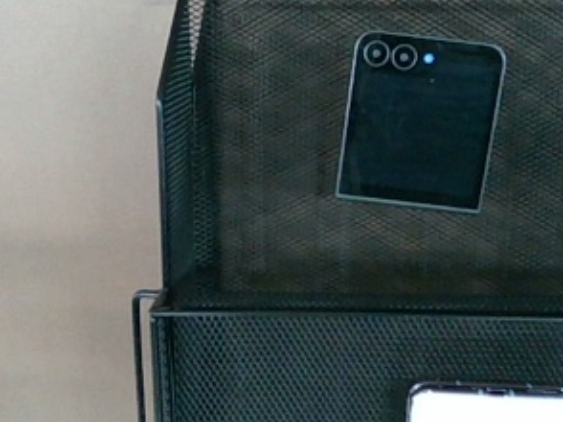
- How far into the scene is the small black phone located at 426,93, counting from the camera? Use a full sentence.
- The depth of the small black phone located at 426,93 is 354 millimetres.
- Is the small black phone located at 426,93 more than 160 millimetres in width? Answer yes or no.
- no
